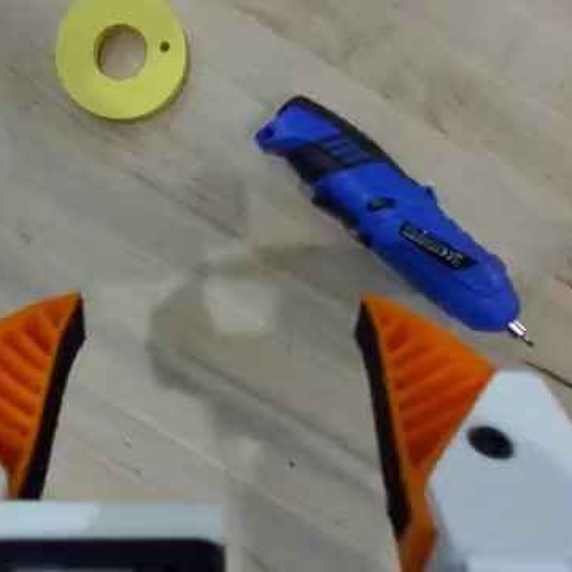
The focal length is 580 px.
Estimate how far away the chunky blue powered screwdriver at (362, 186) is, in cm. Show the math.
Actual size ≈ 19.5 cm
Endpoints: (277, 115), (517, 317)
Apparent size = √((517 - 277)² + (317 - 115)²) = 314 px
Depth = focal length × actual size / apparent size = 580 × 19.5 / 314 = 36.0 cm
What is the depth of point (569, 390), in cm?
40.8
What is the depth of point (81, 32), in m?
0.39
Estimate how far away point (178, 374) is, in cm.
41.7
